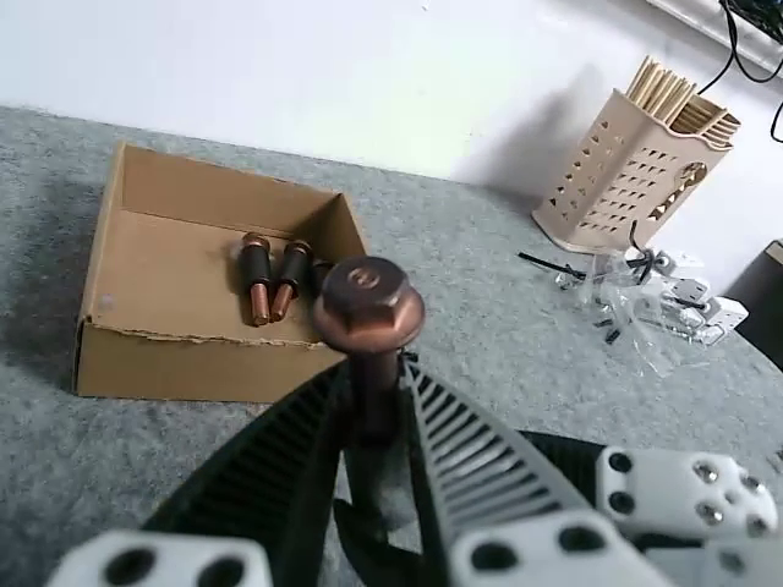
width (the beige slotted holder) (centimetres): 12.6
